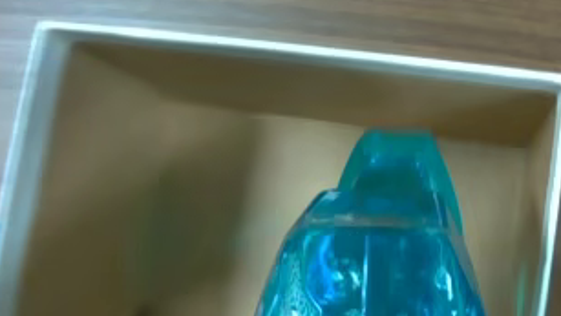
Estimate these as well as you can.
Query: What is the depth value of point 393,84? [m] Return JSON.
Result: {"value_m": 0.21}
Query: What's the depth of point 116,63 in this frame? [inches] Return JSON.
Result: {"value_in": 10}
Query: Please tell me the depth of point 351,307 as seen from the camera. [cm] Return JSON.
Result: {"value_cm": 7}
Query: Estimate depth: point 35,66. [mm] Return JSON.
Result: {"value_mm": 231}
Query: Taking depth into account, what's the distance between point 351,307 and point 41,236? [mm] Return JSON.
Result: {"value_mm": 189}
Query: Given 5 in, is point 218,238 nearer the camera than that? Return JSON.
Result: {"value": false}
